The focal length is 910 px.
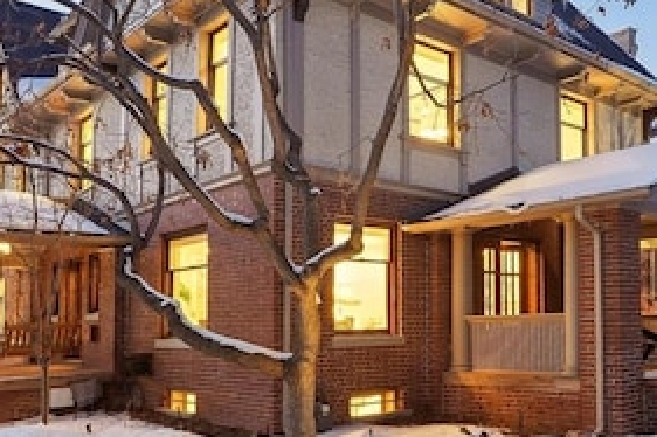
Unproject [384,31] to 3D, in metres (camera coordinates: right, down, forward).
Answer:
(0.81, -2.68, 12.87)

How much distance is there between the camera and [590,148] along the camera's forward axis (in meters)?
16.3

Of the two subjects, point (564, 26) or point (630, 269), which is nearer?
point (630, 269)

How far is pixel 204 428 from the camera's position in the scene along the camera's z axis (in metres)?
12.4

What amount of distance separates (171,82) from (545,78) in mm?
8124

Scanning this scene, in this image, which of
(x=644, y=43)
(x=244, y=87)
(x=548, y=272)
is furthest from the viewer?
(x=644, y=43)

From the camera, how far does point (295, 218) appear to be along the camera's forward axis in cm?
1167

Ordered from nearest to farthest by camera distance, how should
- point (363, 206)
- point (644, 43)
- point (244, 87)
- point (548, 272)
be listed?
point (363, 206) < point (244, 87) < point (548, 272) < point (644, 43)

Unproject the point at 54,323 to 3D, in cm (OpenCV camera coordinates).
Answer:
(-507, 193, 1738)

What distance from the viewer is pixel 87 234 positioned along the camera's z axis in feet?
47.9

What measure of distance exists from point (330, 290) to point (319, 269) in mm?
2551

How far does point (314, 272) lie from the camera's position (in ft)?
31.2

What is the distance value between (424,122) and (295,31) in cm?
276

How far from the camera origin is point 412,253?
511 inches

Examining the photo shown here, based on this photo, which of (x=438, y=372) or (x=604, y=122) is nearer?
(x=438, y=372)

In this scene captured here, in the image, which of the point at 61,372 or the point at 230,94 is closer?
the point at 230,94

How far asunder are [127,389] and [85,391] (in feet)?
2.12

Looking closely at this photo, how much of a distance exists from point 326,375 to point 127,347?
4.92m

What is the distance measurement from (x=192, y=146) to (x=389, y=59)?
3122 mm

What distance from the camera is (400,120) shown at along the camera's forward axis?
1299 cm

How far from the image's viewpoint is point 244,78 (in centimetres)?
1223

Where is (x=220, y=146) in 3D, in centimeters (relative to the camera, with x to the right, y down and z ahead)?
(-149, -102, 1274)

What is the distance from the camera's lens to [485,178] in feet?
46.2
